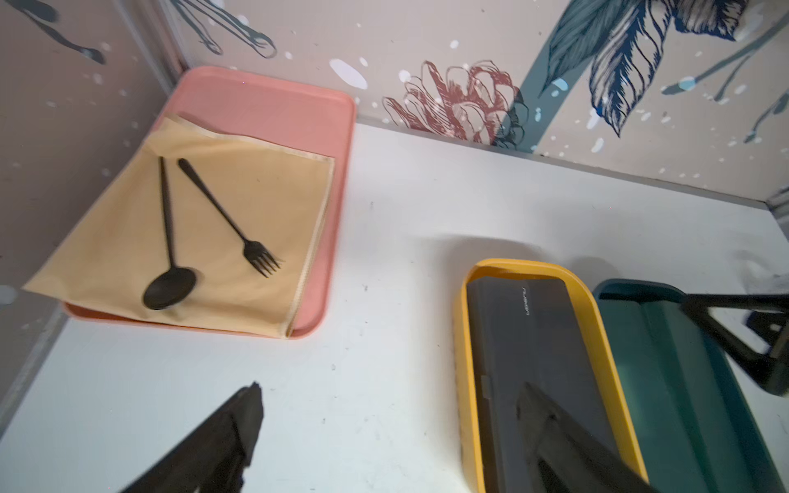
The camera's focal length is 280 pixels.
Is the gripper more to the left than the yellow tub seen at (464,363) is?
yes
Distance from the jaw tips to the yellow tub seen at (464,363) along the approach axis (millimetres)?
about 137 mm
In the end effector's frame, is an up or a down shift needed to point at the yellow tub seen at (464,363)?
down
